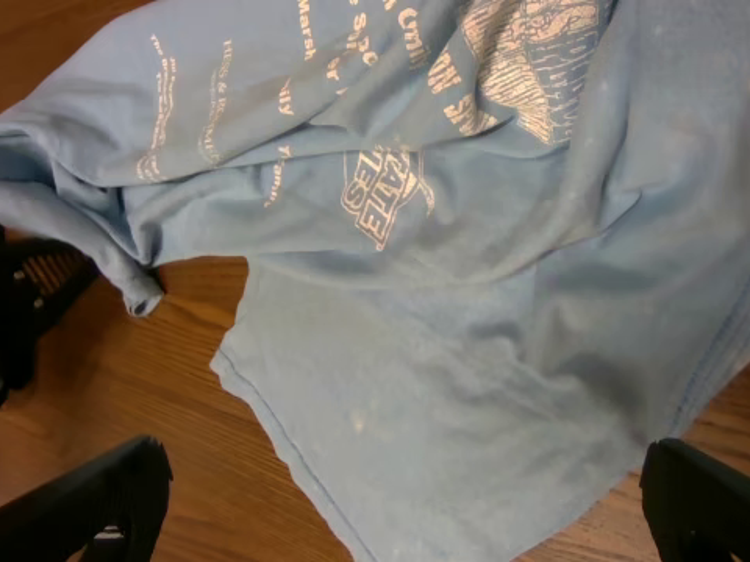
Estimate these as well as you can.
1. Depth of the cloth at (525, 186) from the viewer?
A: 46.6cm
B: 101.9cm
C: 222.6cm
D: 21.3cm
D: 21.3cm
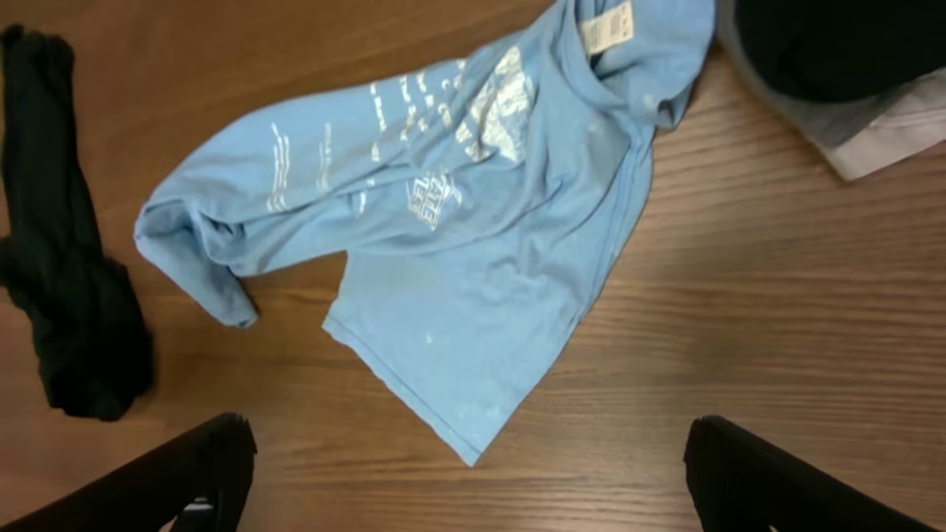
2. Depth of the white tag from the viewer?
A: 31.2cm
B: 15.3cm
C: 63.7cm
A: 31.2cm
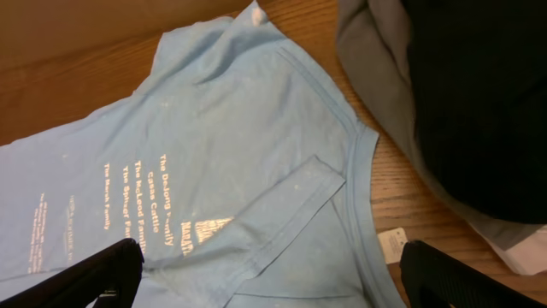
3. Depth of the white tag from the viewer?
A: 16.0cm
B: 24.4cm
B: 24.4cm
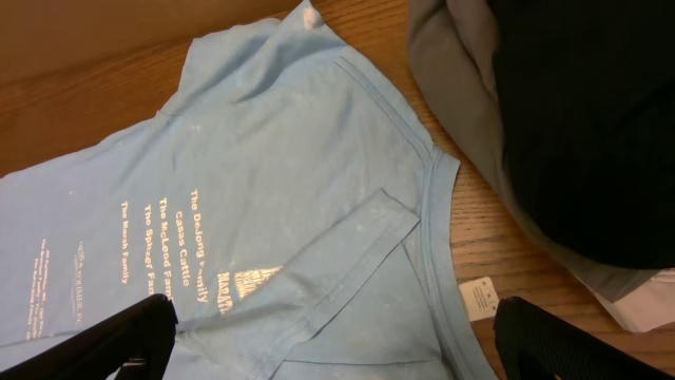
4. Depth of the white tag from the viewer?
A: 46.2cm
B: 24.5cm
B: 24.5cm
